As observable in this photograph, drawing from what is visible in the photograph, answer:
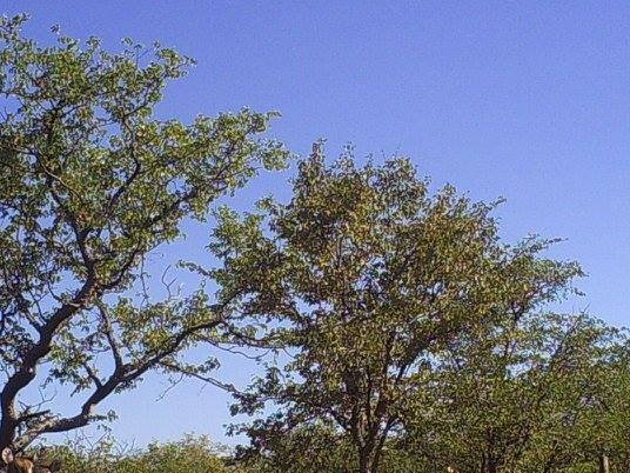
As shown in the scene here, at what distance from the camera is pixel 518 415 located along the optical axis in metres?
20.3

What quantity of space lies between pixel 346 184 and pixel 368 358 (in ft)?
11.0

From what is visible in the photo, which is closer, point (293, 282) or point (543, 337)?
point (293, 282)

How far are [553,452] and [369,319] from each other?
6.95m

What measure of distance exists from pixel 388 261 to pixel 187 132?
15.4 feet

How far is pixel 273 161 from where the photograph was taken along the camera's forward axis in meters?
20.8

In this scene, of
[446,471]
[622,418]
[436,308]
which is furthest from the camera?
[622,418]

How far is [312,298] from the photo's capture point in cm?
1886

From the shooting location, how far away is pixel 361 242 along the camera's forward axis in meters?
18.7

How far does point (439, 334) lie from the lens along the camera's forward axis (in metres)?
18.1

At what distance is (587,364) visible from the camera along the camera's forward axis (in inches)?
966

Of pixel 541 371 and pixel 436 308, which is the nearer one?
pixel 436 308

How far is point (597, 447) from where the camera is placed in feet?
77.0

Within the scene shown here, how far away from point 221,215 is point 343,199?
2.91m

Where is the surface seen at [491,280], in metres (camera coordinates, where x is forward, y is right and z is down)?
(18.75, 3.08, 0.77)

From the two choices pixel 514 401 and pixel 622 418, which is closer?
pixel 514 401

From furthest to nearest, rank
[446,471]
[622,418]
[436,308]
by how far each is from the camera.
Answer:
[622,418] > [446,471] > [436,308]

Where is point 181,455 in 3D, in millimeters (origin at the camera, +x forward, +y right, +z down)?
(39653, -4847, 7992)

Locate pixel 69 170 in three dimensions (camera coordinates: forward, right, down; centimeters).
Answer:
(2013, -447, -121)

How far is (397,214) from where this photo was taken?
63.9 feet

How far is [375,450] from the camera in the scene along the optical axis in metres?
18.7

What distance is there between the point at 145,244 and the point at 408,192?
4982 millimetres

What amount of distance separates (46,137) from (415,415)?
834 centimetres
